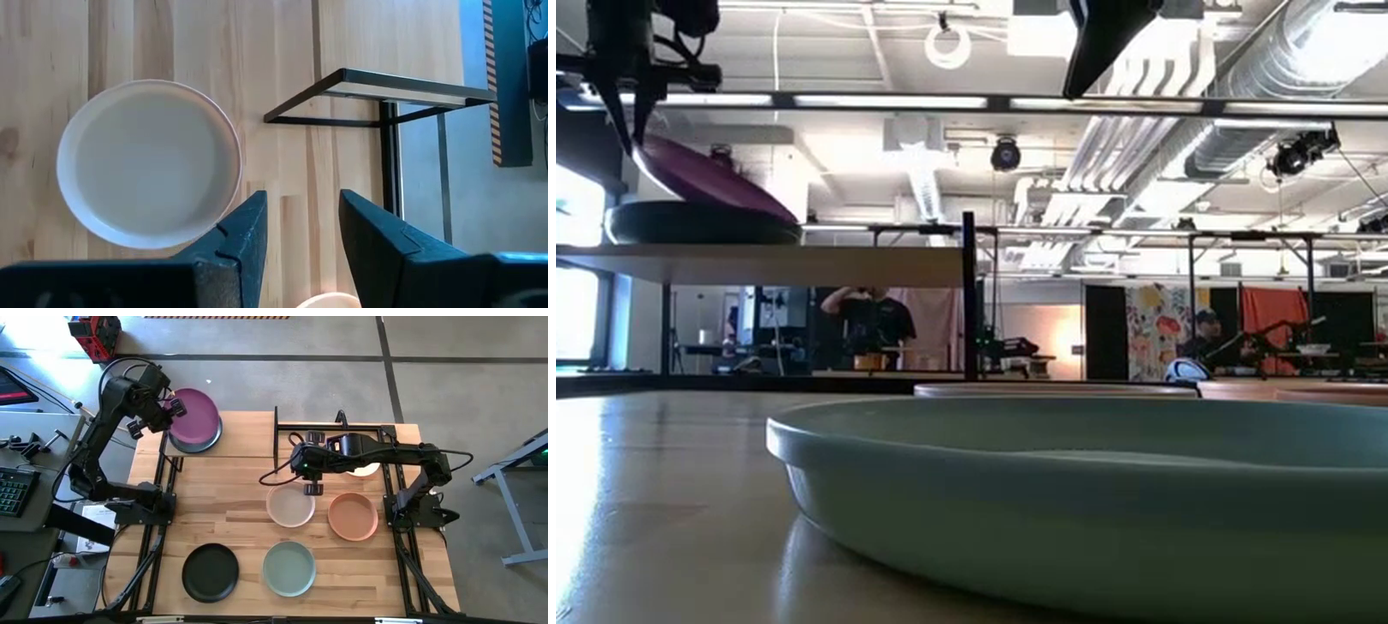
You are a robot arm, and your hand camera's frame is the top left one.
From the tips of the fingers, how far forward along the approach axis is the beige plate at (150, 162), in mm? 199 millimeters forward.
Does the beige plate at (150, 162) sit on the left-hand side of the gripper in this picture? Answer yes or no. yes
